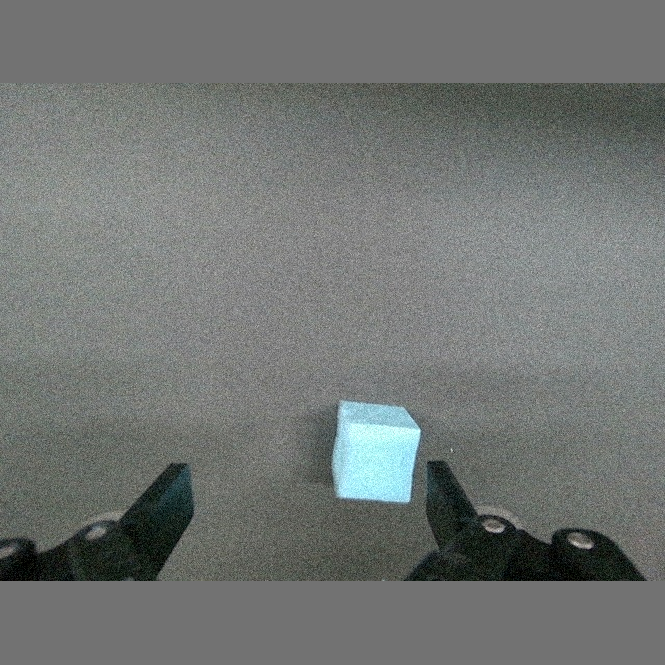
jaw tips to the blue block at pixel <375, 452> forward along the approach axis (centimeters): 14
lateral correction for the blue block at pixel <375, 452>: right
